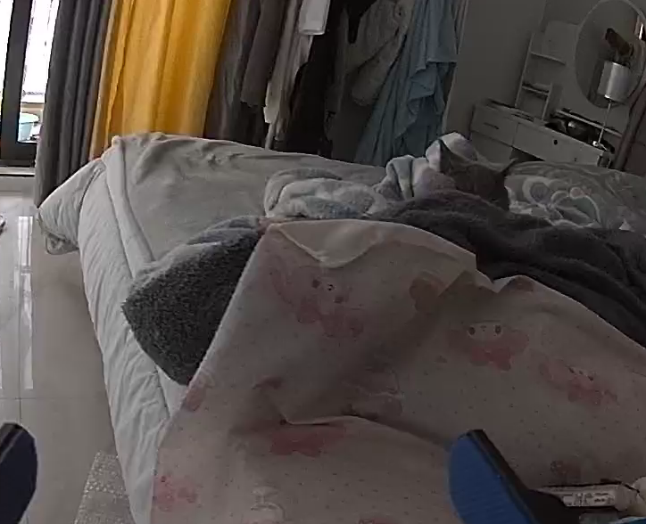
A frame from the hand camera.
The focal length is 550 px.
Prompt: What's the camera depth reading for the point at (76, 417) in centimetres? No need to be exact. Return JSON.
Response: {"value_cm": 92}

Prompt: What's the camera depth reading for the bed at (119, 262) in centimetres? No need to be exact. Return JSON.
Response: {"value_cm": 77}

Prompt: What's the camera depth reading for the point at (361, 103) in centimetres? No need to be exact. Return JSON.
Response: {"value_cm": 221}

Prompt: What's the camera depth reading for the grey blanket at (600, 262) in centimetres? No need to be exact. Return JSON.
Response: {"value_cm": 56}

Prompt: What's the camera depth reading for the point at (219, 468) in centimetres? No need to be exact. Return JSON.
Response: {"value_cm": 39}

